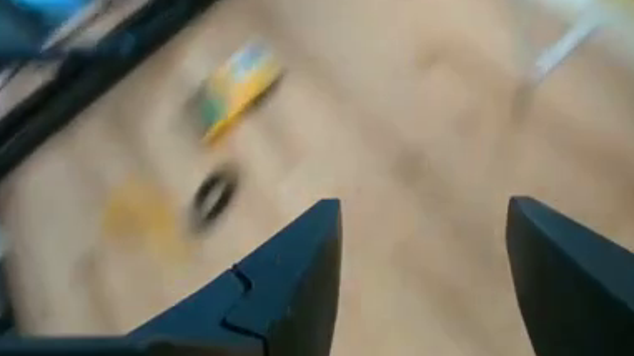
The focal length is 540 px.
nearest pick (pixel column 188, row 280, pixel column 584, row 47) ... pixel column 584, row 47
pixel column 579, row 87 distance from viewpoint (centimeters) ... 42.7
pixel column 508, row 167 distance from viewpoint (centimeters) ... 42.7
